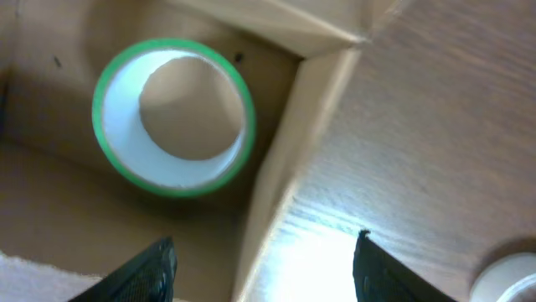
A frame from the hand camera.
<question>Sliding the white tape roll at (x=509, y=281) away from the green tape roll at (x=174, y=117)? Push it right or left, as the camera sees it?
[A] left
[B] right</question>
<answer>[B] right</answer>
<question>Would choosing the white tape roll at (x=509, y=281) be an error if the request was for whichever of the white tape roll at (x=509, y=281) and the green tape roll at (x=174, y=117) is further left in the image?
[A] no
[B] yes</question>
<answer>[B] yes</answer>
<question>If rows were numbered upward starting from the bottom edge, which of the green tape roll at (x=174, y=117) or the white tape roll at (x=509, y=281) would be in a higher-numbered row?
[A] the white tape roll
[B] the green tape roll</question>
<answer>[B] the green tape roll</answer>
